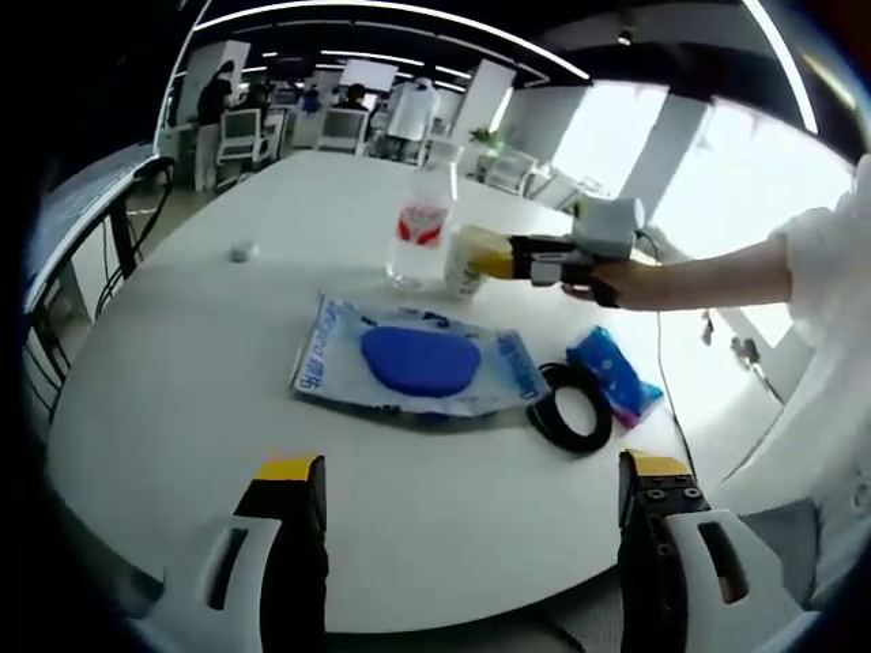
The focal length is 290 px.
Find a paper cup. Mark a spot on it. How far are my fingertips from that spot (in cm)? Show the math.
Where the fingertips would meet: at (457, 446), depth ~ 12.4 cm
Paper cup: at (472, 241), depth ~ 30.8 cm
Forward = object depth - fingertip depth = 30.8 - 12.4 = 18.4 cm
Right of the fingertips ~ 1.3 cm
Down from the fingertips ~ -15.4 cm
Straight-line distance = sqrt(forward**2 + right**2 + down**2) = sqrt(18.4**2 + 1.3**2 + (-15.4)**2) = 24.0 cm
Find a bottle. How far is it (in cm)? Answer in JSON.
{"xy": [415, 255], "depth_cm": 30.3}
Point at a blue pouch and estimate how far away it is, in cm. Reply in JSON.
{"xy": [630, 395], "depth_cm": 30.0}
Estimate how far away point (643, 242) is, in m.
1.990
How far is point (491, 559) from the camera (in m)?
0.149
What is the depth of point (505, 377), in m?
0.264
